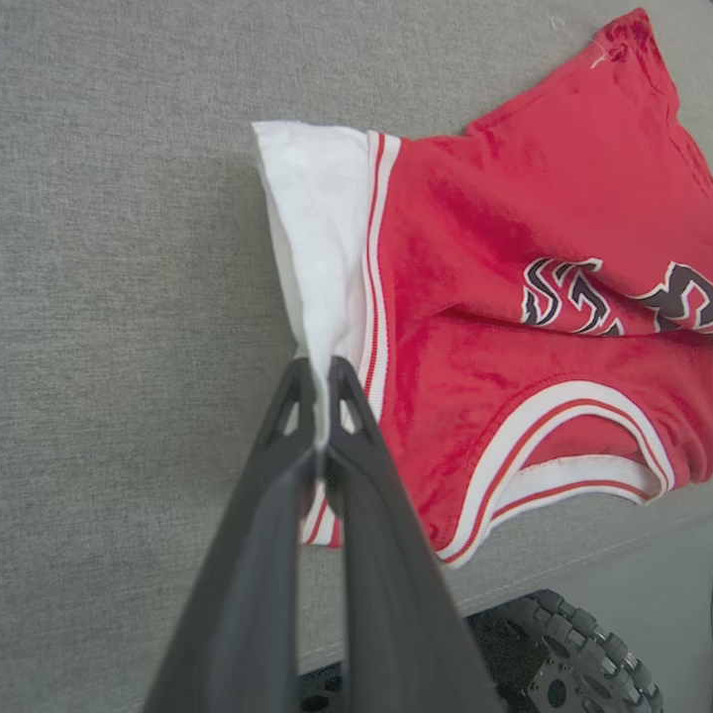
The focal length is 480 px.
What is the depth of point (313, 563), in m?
0.192
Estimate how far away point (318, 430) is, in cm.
8.4
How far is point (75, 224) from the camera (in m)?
0.168
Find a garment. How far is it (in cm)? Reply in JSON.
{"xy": [525, 258], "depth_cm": 22.4}
